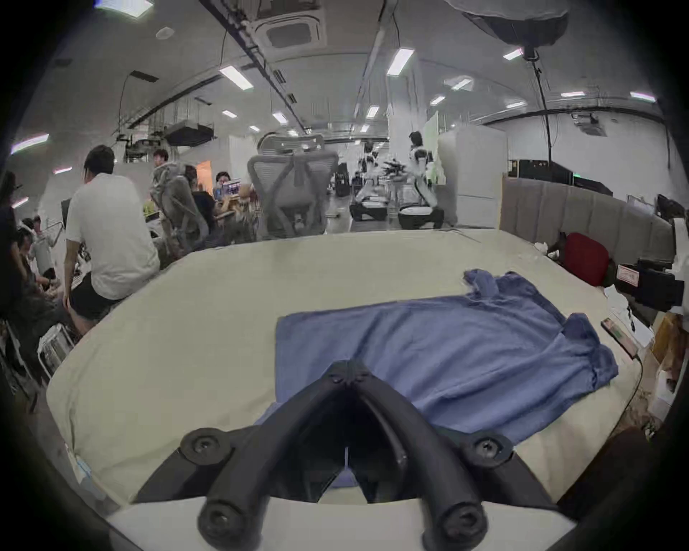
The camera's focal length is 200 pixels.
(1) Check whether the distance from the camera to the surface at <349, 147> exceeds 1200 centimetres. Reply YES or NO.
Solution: NO
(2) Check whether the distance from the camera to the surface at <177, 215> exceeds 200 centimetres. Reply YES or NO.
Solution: NO
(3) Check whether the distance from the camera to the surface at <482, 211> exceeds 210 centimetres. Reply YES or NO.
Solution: YES
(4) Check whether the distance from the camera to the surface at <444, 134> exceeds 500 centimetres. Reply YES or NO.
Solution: NO
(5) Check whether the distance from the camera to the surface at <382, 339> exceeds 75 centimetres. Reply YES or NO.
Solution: NO
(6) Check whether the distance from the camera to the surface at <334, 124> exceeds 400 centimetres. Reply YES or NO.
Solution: YES
